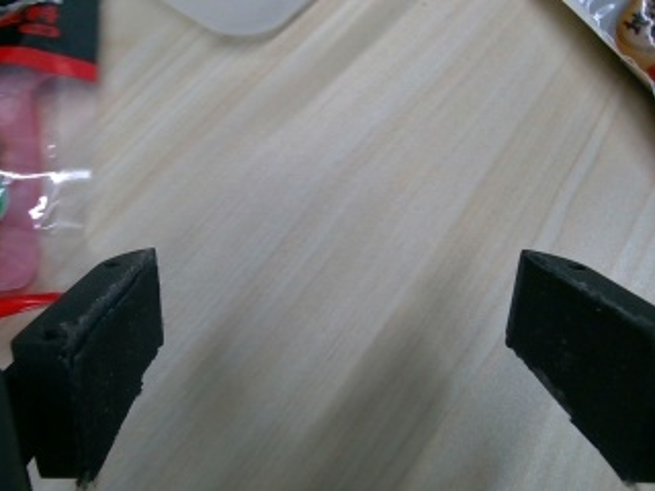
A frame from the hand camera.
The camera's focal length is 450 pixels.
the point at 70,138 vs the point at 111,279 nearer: The point at 111,279
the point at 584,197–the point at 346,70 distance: 3.5 inches
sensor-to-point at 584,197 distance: 5.8 inches
